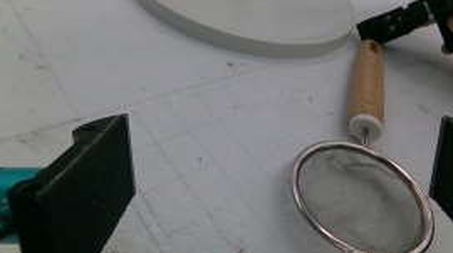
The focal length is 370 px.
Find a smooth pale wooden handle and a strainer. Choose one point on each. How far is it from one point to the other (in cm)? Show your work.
Smooth pale wooden handle: pixel (368, 84), depth ≈ 24.3 cm
Strainer: pixel (359, 200), depth ≈ 19.1 cm
Difference in the image plane ≈ 6.9 cm
Depth difference = 24.3 − 19.1 = 5.2 cm
Distance = √(difference in the image plane² + depth difference²) = √(6.9² + 5.2²) = 8.6 cm
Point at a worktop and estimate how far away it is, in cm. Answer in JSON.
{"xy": [17, 67], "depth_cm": 20.1}
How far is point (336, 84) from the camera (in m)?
0.267
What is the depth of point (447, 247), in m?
0.183
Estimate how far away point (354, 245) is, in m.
0.170
